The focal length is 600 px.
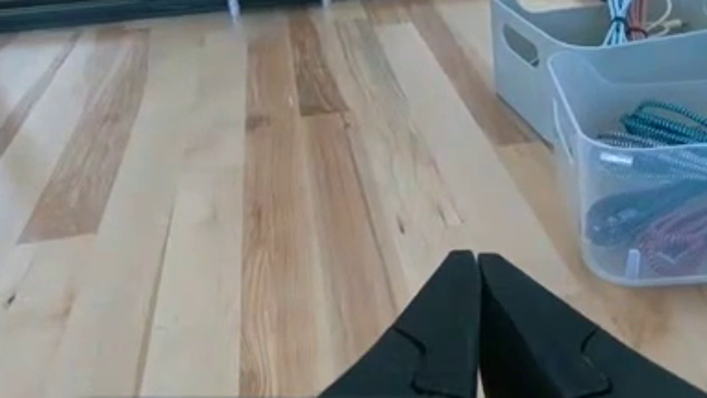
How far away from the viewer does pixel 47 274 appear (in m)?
0.36

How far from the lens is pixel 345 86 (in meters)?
0.53

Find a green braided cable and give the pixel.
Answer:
(674,126)

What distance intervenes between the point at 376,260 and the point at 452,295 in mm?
258

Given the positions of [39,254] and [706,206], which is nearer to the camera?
[706,206]

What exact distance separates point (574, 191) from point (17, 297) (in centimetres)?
30.4

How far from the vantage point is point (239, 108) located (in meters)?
0.51

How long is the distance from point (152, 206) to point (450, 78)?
0.27m

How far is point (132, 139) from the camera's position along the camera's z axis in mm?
479

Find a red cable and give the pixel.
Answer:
(687, 230)

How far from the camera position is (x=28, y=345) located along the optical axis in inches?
12.47

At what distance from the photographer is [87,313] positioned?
33.0 centimetres

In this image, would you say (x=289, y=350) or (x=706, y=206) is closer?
(x=706, y=206)

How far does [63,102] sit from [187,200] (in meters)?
0.21

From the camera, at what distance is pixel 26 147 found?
481mm

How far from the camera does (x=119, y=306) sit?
1.093ft

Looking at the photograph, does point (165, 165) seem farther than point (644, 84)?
Yes

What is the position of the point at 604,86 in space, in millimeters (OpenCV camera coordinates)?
(161, -72, 369)

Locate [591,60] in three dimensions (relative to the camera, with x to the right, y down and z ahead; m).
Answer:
(0.148, -0.087, 0.360)
